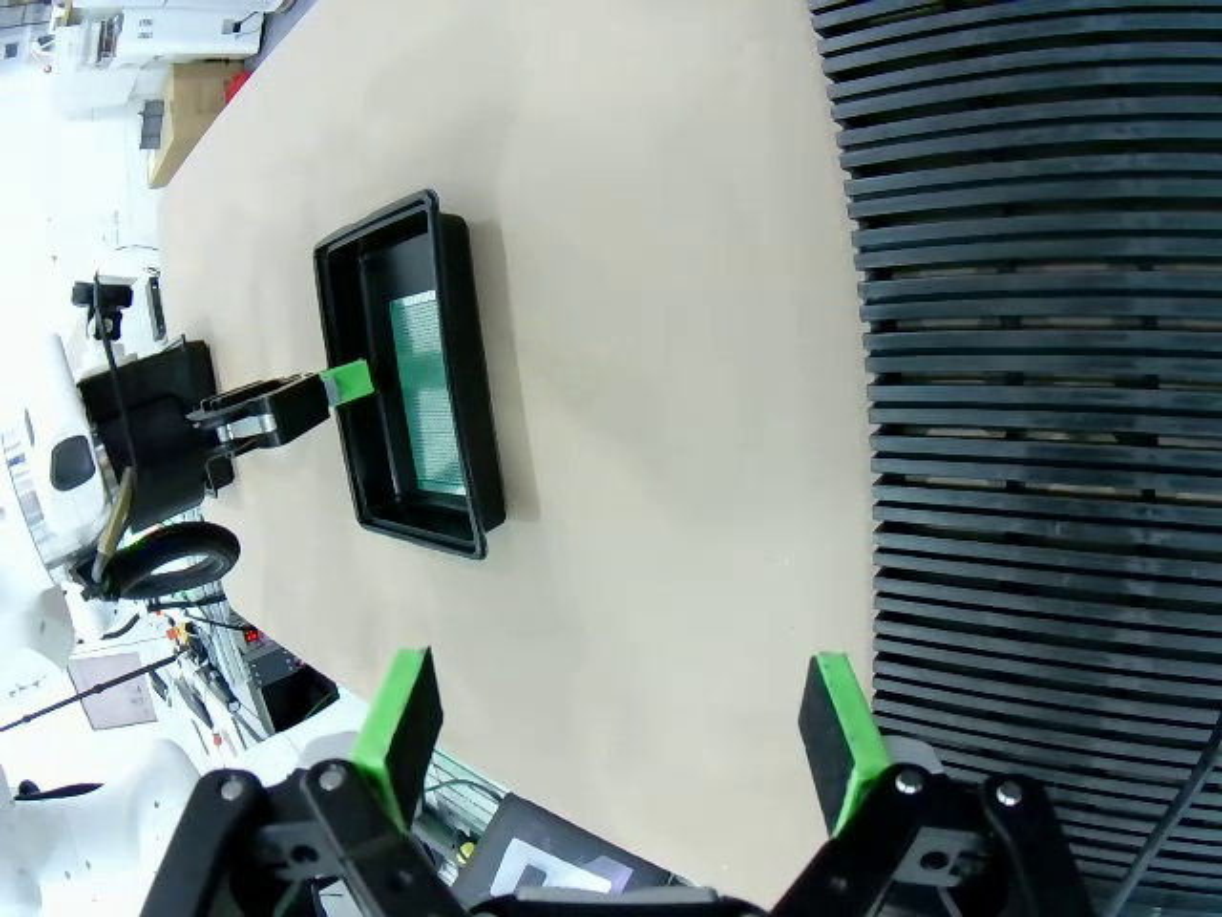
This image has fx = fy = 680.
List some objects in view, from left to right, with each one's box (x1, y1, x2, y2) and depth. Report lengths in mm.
1. cardboard box: [149, 63, 241, 189], 2092 mm
2. black plastic tray: [315, 191, 504, 558], 373 mm
3. green mesh sheet: [390, 290, 466, 497], 383 mm
4. black slatted panel: [810, 0, 1222, 913], 149 mm

